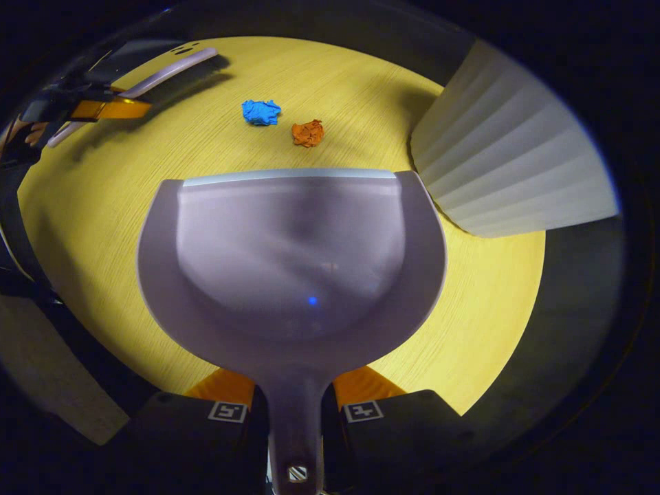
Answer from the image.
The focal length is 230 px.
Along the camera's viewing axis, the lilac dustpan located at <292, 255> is 15.7 cm out.
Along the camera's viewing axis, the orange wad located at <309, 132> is 19.8 cm out.
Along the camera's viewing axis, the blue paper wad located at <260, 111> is 19.1 cm out.
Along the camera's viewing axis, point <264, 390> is 8.1 cm out.
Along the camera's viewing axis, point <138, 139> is 17.2 cm out.
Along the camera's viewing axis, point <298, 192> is 16.1 cm out.
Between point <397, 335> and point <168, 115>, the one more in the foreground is point <397, 335>.
